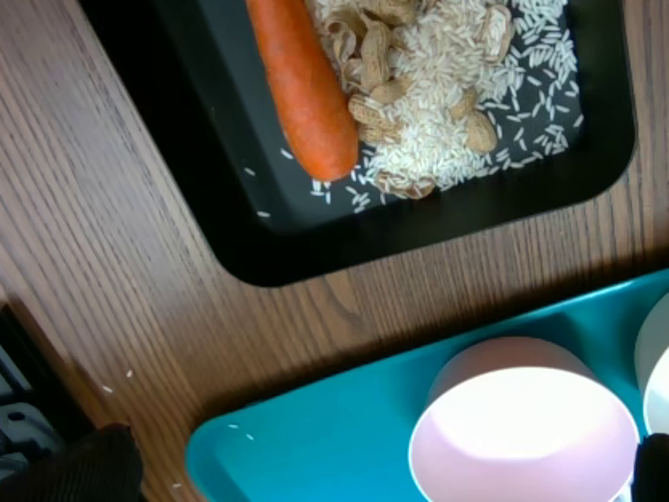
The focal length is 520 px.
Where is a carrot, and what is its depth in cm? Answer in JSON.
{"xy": [316, 122], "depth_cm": 21.9}
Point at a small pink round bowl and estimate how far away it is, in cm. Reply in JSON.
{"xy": [523, 443], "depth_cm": 32.4}
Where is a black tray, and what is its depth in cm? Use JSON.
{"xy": [170, 24], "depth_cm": 22.7}
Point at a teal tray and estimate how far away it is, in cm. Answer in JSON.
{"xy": [299, 459], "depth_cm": 34.9}
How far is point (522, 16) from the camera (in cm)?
21.8
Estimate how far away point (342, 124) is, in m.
0.224
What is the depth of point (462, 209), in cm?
24.4
